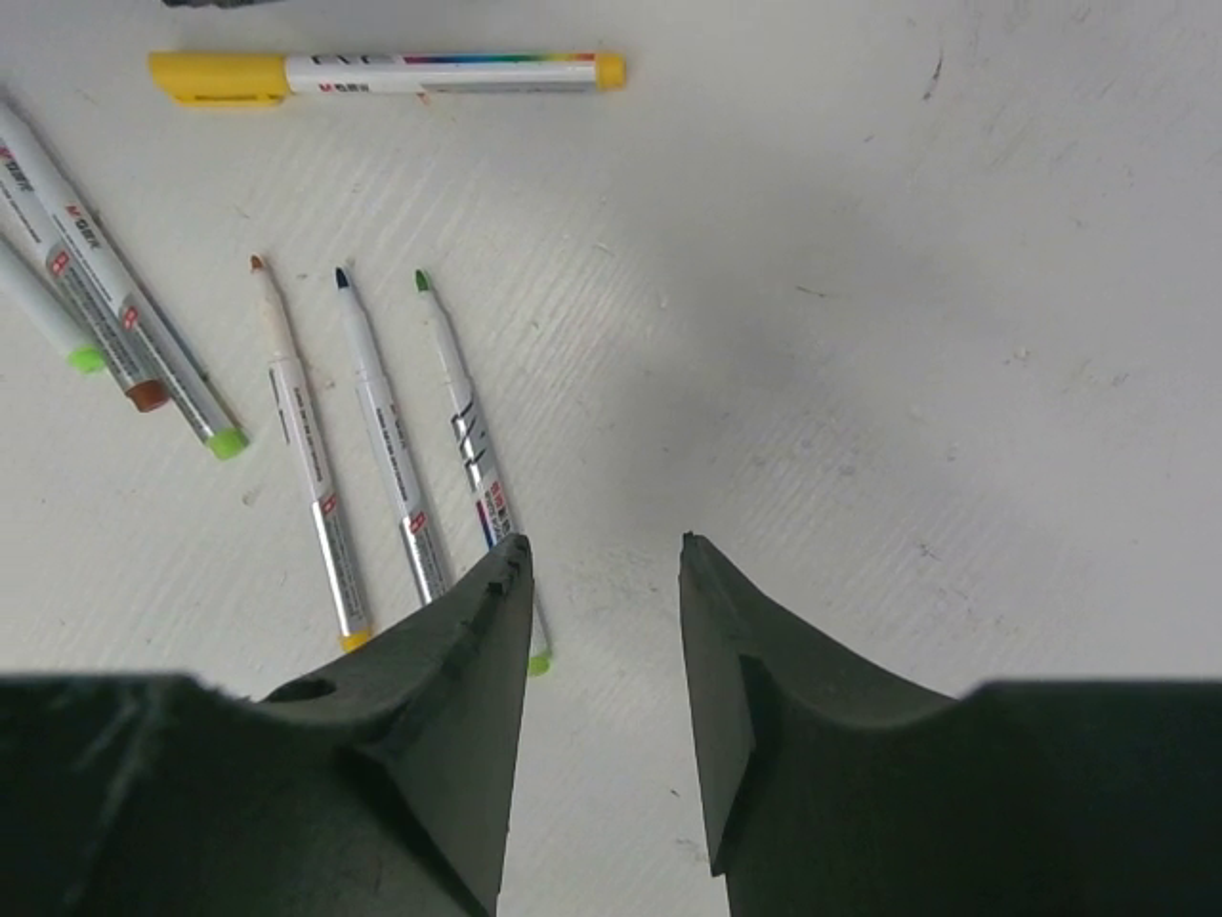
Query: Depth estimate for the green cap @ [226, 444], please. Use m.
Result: 0.240 m
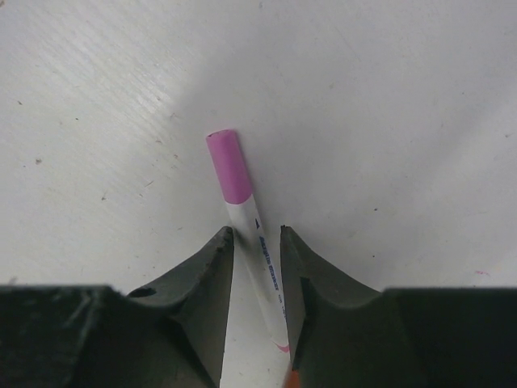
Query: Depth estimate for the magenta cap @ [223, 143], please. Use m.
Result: 0.130 m
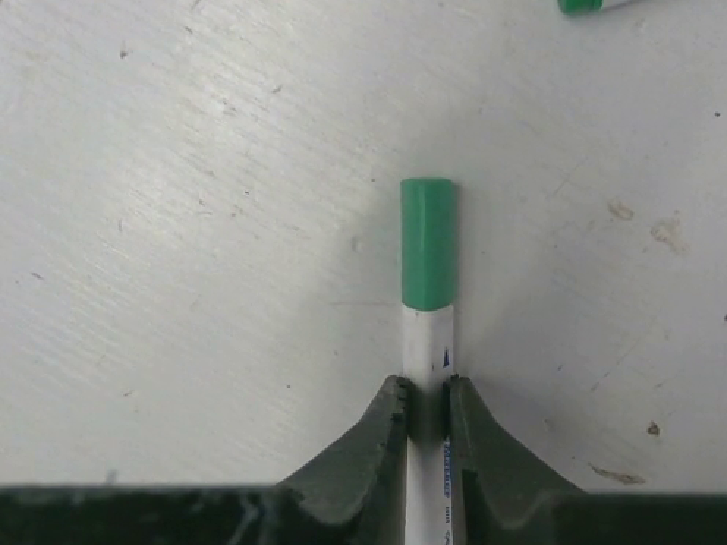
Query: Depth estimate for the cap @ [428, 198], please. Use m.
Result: 0.131 m
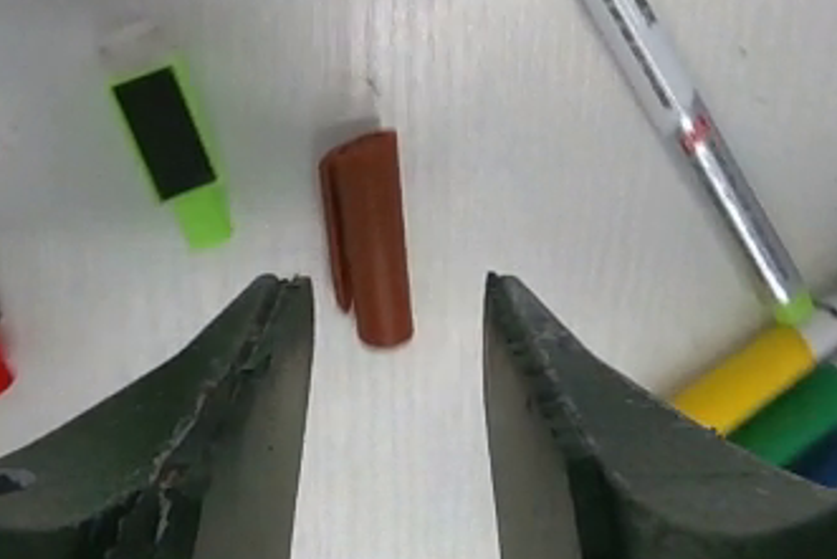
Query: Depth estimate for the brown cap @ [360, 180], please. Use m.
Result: 0.180 m
